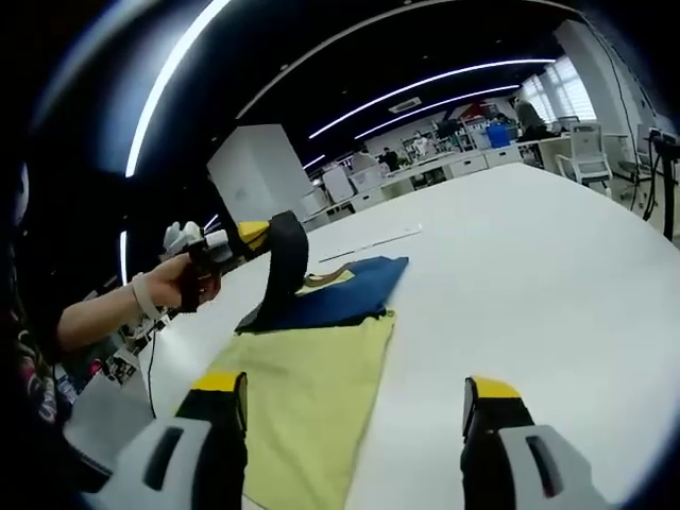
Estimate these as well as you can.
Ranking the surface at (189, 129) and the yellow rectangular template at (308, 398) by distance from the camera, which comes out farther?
The surface at (189, 129).

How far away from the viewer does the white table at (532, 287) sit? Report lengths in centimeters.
~17 cm.

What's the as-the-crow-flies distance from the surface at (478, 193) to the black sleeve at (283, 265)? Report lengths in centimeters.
~55 cm.

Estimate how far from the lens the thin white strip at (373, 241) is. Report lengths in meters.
~0.57 m.

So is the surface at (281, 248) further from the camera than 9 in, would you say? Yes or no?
Yes.

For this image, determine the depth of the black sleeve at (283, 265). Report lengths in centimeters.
~32 cm.

